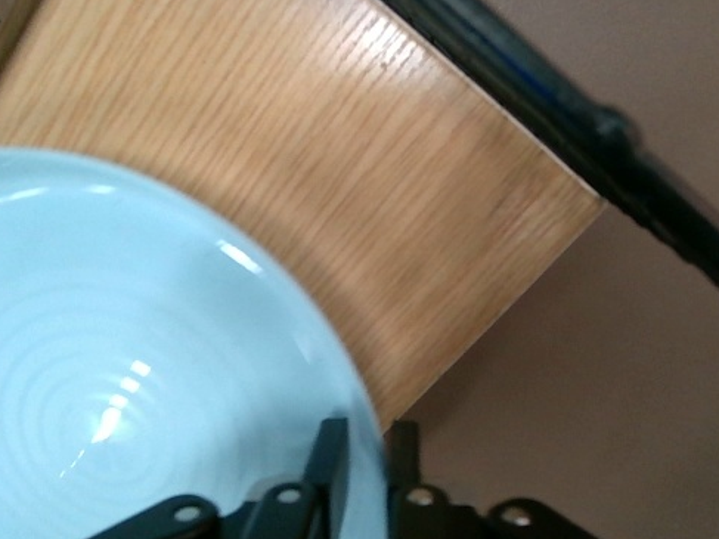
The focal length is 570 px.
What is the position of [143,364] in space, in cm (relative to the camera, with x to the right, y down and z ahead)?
(-5.8, 2.5, 16.1)

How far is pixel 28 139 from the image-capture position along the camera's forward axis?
6.36 inches

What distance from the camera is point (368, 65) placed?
136 mm

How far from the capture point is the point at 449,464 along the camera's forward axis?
0.356 metres

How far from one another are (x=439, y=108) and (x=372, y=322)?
0.192ft

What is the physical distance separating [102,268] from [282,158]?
0.056m

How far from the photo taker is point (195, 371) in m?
0.158

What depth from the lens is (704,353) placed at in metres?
0.303

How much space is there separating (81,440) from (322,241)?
9.1 centimetres

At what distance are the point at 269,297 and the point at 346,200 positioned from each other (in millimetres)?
32

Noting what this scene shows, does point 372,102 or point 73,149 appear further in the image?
point 73,149

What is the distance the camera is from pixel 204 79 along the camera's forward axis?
145 mm

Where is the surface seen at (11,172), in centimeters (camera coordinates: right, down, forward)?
(-8.8, -2.5, 15.2)

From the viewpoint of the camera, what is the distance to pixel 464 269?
14.5 cm

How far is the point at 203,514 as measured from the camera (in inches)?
4.63

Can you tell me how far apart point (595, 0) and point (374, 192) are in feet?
0.650

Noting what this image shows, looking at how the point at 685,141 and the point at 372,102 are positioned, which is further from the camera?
the point at 685,141

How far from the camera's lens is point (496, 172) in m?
0.136

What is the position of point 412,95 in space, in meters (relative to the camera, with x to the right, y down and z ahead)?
(0.013, -0.042, 0.135)

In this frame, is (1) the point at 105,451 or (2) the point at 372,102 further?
(1) the point at 105,451

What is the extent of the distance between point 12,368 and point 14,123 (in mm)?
68

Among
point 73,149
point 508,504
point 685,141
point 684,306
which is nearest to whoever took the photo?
point 508,504

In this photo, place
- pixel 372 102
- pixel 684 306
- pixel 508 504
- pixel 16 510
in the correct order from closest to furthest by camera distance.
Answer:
pixel 508 504
pixel 372 102
pixel 16 510
pixel 684 306
